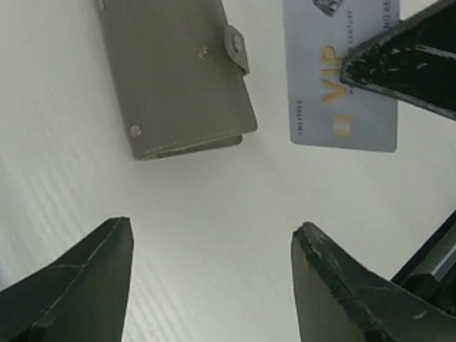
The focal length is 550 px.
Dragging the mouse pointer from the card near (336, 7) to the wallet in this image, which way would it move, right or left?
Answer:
Left
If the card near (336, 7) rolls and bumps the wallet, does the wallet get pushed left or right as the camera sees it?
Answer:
Left
